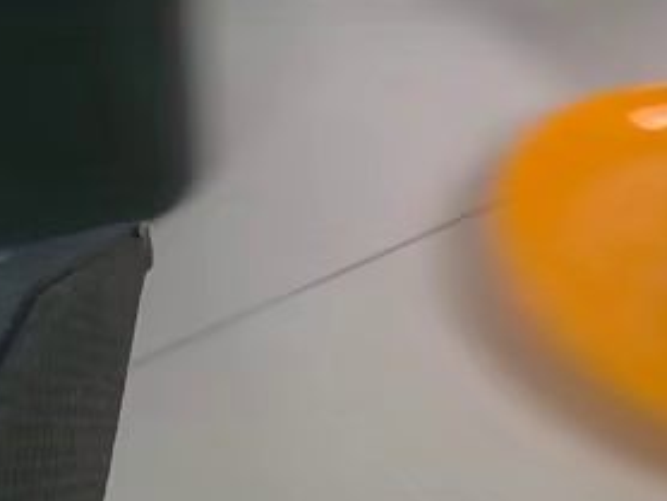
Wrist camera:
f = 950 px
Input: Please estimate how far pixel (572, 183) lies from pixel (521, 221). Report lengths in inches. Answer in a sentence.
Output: From pixel (572, 183) to pixel (521, 221) it is 1.6in.
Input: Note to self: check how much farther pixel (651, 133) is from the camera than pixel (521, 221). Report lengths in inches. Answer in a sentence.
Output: How much farther pixel (651, 133) is than pixel (521, 221) from the camera: 2.1in.
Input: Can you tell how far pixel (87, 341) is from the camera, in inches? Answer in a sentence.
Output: Pixel (87, 341) sits 3.4in from the camera.
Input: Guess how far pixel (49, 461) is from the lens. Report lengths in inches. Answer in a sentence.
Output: The distance between the lens and pixel (49, 461) is 3.0in.
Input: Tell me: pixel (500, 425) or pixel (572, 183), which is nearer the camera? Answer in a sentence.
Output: Between pixel (500, 425) and pixel (572, 183), the one more in the foreground is pixel (500, 425).
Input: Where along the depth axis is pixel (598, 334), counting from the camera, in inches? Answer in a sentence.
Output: From the lens, pixel (598, 334) is about 12.2in away.
